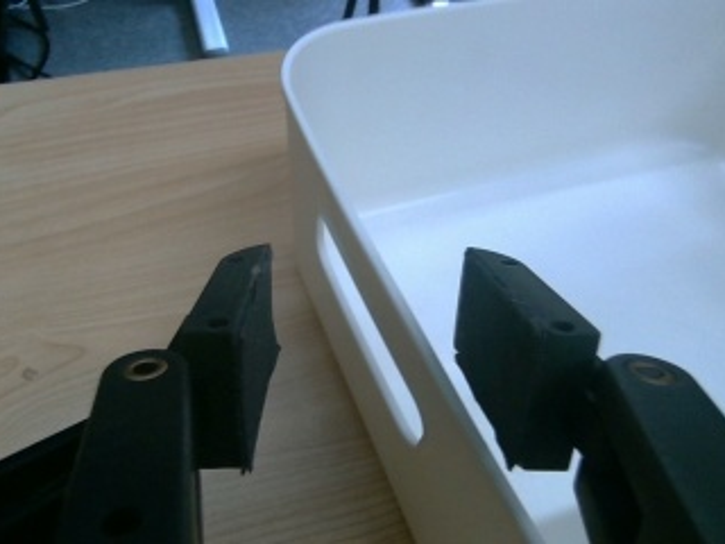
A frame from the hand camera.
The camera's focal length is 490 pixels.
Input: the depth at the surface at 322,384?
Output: 0.193 m
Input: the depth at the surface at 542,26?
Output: 0.212 m
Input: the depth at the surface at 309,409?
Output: 0.186 m
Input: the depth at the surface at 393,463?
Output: 0.161 m
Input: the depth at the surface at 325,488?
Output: 0.170 m
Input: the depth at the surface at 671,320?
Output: 0.228 m
